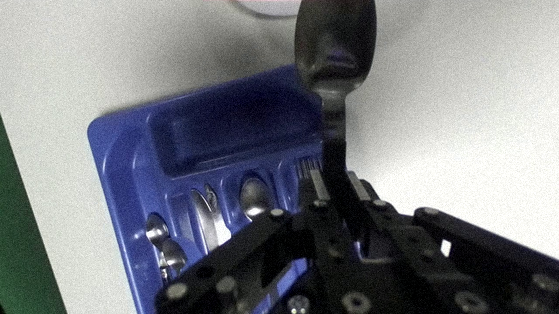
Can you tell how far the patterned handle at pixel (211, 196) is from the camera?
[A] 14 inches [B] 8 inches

A

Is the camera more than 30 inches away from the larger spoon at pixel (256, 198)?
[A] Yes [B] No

B

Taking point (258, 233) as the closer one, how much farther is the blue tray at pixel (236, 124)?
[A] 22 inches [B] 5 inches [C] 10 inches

C

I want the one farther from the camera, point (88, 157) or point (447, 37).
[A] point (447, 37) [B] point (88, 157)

B

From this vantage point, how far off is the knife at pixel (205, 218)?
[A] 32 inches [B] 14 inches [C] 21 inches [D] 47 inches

B

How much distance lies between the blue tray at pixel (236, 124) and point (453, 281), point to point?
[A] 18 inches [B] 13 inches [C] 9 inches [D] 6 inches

B

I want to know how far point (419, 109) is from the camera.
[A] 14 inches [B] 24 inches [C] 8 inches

A

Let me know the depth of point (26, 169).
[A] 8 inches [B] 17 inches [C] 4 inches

B

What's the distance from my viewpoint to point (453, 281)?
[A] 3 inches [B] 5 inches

A

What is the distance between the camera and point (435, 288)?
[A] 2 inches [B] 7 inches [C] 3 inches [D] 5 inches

C

